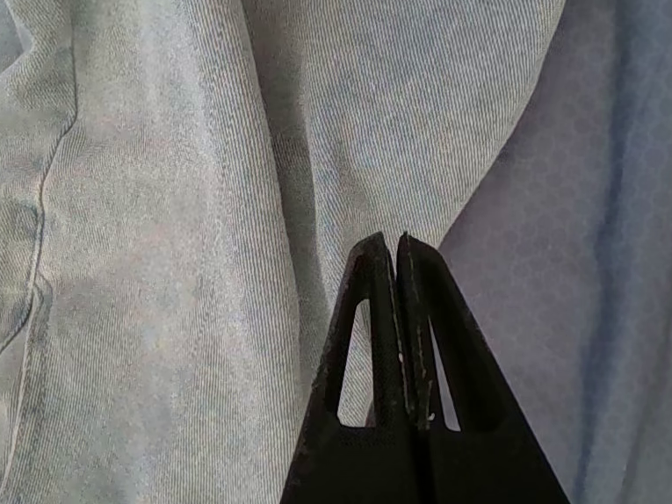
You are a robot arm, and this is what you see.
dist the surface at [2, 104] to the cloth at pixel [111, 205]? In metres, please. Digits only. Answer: 0.057
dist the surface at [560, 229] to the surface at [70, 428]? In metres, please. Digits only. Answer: 0.219
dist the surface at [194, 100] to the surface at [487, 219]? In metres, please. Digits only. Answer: 0.116
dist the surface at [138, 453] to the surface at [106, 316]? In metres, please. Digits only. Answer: 0.060
